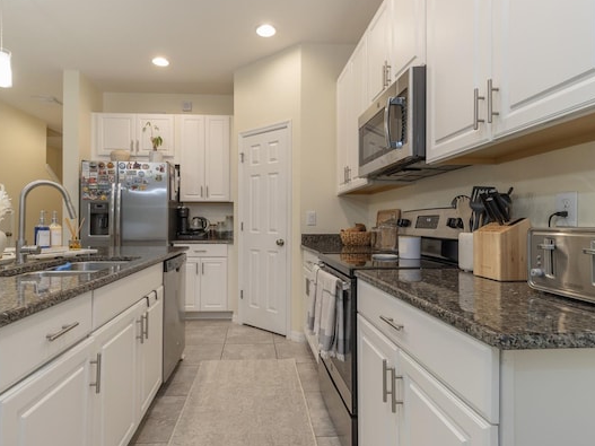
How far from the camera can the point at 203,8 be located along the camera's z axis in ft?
8.97

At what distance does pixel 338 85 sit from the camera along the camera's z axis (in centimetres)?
308

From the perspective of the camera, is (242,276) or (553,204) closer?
(553,204)

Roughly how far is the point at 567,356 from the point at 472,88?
2.97ft

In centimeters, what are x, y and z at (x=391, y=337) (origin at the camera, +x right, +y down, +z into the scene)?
(31, 38, 117)

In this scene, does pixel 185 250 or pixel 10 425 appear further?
pixel 185 250

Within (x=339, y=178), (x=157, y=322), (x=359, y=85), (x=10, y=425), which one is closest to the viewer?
(x=10, y=425)

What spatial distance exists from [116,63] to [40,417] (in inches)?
148

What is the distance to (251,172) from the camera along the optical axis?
3612 millimetres

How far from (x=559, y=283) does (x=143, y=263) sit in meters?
1.62

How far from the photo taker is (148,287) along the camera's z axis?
1819 mm

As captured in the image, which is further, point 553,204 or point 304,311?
point 304,311

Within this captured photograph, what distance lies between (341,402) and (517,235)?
107 centimetres

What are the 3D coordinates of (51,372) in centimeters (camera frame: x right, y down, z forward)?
(-68, 41, 91)

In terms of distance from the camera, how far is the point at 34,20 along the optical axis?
9.27 ft

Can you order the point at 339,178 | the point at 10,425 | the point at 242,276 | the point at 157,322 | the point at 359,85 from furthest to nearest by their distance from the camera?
1. the point at 242,276
2. the point at 339,178
3. the point at 359,85
4. the point at 157,322
5. the point at 10,425

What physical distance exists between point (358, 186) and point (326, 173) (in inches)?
29.5

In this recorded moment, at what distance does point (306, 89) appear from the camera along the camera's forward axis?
3261 millimetres

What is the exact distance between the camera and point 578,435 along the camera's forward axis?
0.70 meters

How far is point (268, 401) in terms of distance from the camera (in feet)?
6.82

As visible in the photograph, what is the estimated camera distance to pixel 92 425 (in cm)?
114

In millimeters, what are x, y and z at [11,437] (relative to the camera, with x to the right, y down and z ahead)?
(-654, 491, 750)

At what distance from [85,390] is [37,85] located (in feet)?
15.1
